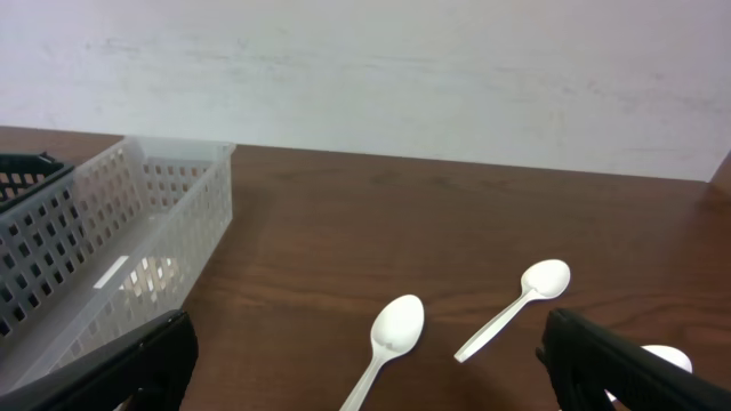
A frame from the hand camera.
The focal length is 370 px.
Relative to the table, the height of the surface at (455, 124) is 6.4 cm.
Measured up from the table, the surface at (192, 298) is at 0.0 cm.
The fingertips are 16.3 cm off the table.
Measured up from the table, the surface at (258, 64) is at 13.0 cm.
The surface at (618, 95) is 12.7 cm above the table.
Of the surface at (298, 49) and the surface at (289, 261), the surface at (298, 49) is higher.
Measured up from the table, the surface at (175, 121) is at 3.1 cm.
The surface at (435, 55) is 16.1 cm above the table.
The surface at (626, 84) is 14.4 cm above the table.
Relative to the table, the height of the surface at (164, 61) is 12.5 cm.
